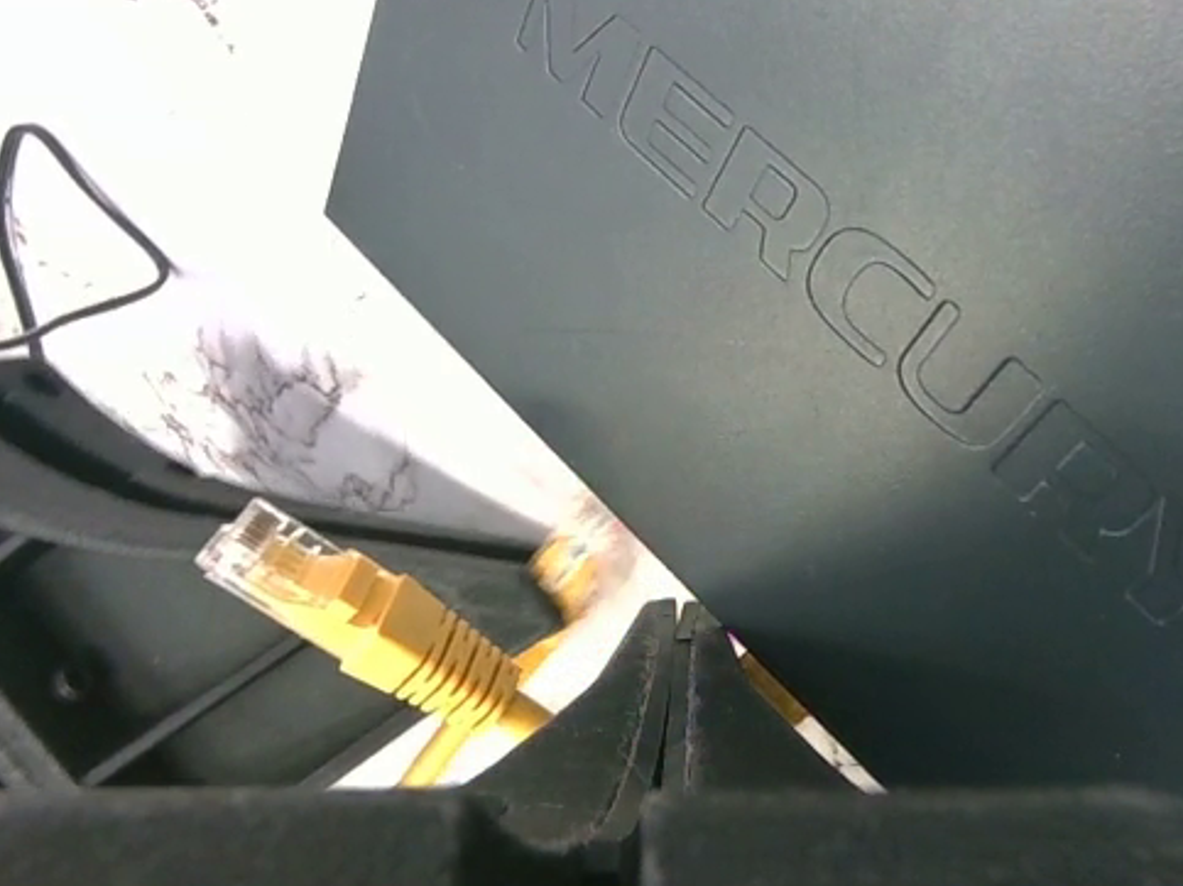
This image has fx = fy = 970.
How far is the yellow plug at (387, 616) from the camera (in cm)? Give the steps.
Physical size ≈ 1.5 cm
Endpoints: (347, 675), (413, 580)
Apparent size = √((413 − 347)² + (675 − 580)²) = 116 px
Depth = focal length × physical size ÷ apparent size = 970 × 1.5 ÷ 116 = 12.5 cm
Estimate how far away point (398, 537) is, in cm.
17.7
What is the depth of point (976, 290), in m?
0.095
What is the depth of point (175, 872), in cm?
3.2
